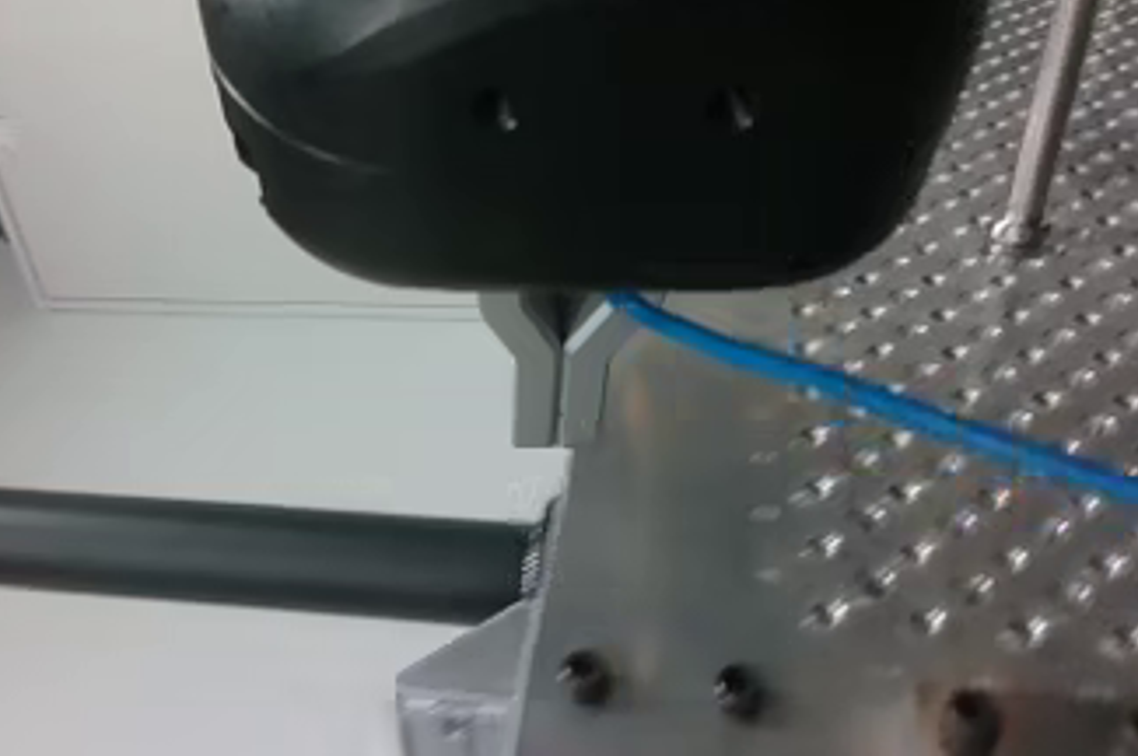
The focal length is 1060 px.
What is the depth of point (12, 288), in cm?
174.5
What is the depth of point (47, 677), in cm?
108.0
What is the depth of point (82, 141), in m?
1.502
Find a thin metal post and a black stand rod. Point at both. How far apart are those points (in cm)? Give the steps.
Thin metal post: at (1020, 229), depth ≈ 34.5 cm
Black stand rod: at (397, 568), depth ≈ 29.6 cm
Difference in the image plane ≈ 22.2 cm
Depth difference = 34.5 - 29.6 = 4.9 cm
Distance = √(difference in the image plane² + depth difference²) = √(22.2² + 4.9²) = 22.7 cm
